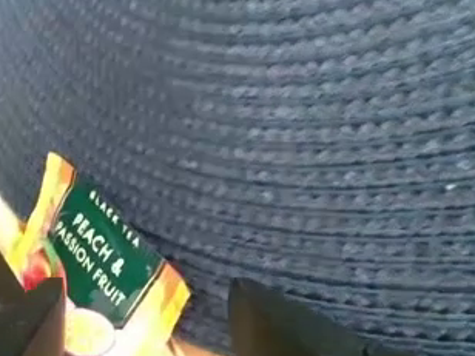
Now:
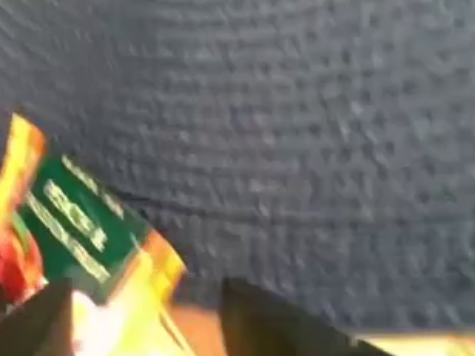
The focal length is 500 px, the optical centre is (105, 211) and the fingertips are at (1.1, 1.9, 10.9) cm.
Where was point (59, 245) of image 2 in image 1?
[82, 270]
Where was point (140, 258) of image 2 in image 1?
[153, 287]
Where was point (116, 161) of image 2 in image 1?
[136, 200]
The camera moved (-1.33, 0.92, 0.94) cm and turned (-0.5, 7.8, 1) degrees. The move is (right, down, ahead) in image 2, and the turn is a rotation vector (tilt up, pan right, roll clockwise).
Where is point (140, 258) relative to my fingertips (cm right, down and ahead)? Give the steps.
In image 1: (153, 287)
Lens distortion: small
With the camera's turn undone = (153, 287) rotated by (0.5, -7.8, -1) degrees = (86, 282)
Disparity in x = 86 − 140 = -54 px
Pixels from centre = 86 − 105 = -19 px
Depth = (focal length × move right − pixels from centre × move ahead) ÷ disparity = (500 × (-1.33) − (-19) × 0.94) ÷ (-54) = (-665 − (-17.86)) ÷ (-54) = -647.14 ÷ (-54) = 12.0 cm
Right of the camera = (x − centre x) × depth ÷ focal length = (140 − 105) × 12.0 ÷ 500 = 0.8 cm
Down from the camera = (y − centre y) × depth ÷ focal length = (258 − 211) × 12.0 ÷ 500 = 1.1 cm
From the fingertips = (right, down, depth) − fingertips = (0.8, 1.1, 12.0) − (1.1, 1.9, 10.9) = (-0.3, -0.8, 1.1) cm
Is that point where the fingertips would close? maybe
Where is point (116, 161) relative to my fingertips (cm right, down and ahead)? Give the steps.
In image 1: (136, 200)
Lens distortion: small
With the camera's turn undone = (136, 200) rotated by (0.5, -7.8, -1) degrees = (68, 196)
Disparity in x = 68 − 116 = -48 px
Pixels from centre = 68 − 105 = -37 px
Depth = (focal length × move right − pixels from centre × move ahead) ÷ disparity = (500 × (-1.33) − (-37) × 0.94) ÷ (-48) = (-665 − (-34.78)) ÷ (-48) = -630.22 ÷ (-48) = 13.1 cm
Right of the camera = (x − centre x) × depth ÷ focal length = (116 − 105) × 13.1 ÷ 500 = 0.3 cm
Down from the camera = (y − centre y) × depth ÷ focal length = (161 − 211) × 13.1 ÷ 500 = -1.3 cm
From the fingertips = (right, down, depth) − fingertips = (0.3, -1.3, 13.1) − (1.1, 1.9, 10.9) = (-0.8, -3.2, 2.2) cm
Is that point where the fingertips would close? no
